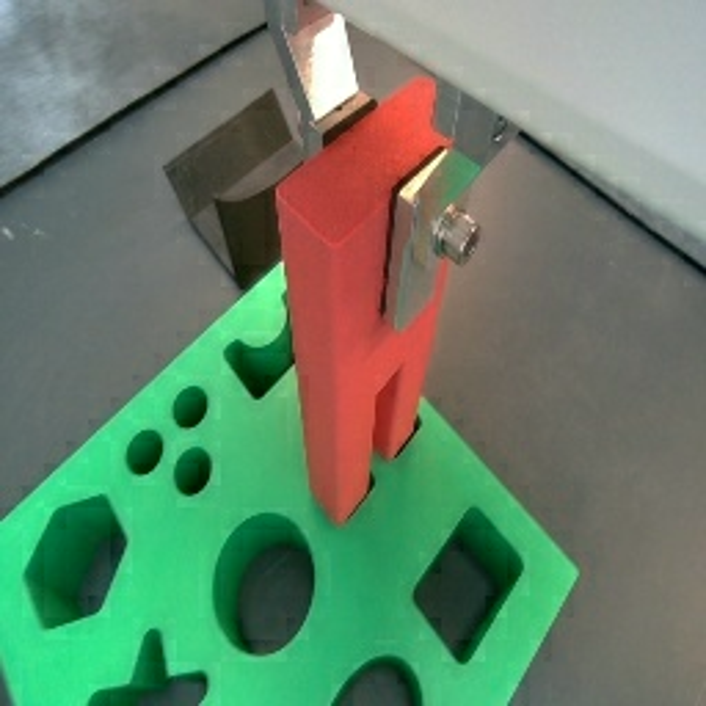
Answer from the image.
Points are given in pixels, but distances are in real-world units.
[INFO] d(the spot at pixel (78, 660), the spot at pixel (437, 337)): 27 cm.
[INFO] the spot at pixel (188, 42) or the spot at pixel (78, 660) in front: The spot at pixel (78, 660).
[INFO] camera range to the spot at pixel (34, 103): 47 cm.
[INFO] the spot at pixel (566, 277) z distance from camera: 36 cm.
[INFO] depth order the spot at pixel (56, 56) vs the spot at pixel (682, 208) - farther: The spot at pixel (56, 56).
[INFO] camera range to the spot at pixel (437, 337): 34 cm.
